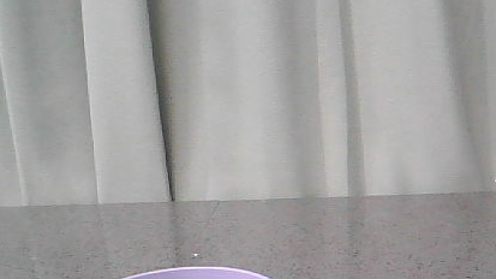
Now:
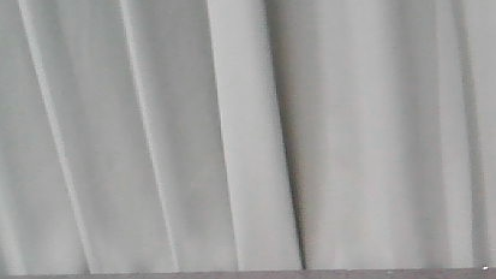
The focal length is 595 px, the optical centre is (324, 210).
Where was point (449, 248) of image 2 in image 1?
[325, 178]
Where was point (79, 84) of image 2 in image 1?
out of view
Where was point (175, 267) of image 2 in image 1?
[24, 200]
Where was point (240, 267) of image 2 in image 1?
[101, 199]
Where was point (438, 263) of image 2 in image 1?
[314, 192]
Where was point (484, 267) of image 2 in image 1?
[360, 195]
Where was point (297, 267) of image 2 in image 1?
[165, 198]
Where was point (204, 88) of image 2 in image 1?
out of view
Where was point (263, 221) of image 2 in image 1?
[128, 146]
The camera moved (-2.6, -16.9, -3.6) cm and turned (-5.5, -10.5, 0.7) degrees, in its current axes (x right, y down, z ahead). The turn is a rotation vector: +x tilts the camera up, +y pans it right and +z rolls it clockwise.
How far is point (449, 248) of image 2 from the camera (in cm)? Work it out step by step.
In image 1: (325, 178)
Lens distortion: small
Without the rotation = (325, 178) rotated by (5.5, 10.5, -0.7) degrees = (435, 118)
Parallax in y = 118 - 248 = -130 px
Pixels from centre = 118 - 210 = -92 px
Depth = (focal length * move down - pixels from centre * move ahead) / parallax = (595 * (-16.9) - (-92) * (-3.6)) / (-130) = (-10055.5 - 331.2) / (-130) = -10386.7 / (-130) = 79.9 cm
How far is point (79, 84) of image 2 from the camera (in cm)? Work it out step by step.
In image 1: out of view, so can't triangulate
Depth ≈ 78.1 cm
